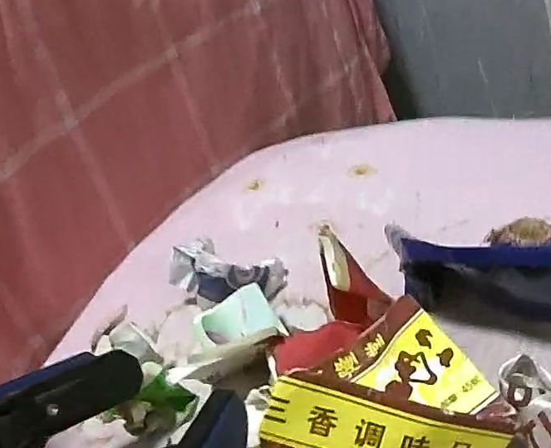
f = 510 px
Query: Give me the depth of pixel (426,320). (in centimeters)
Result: 13.7 centimeters
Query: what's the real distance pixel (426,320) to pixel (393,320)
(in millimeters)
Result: 12 millimeters
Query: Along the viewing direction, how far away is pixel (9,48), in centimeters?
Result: 28.1 centimeters
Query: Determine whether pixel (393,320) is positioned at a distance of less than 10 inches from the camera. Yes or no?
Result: Yes
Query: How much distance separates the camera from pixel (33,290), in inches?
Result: 12.3 inches
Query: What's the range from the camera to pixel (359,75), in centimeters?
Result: 56.1 centimeters
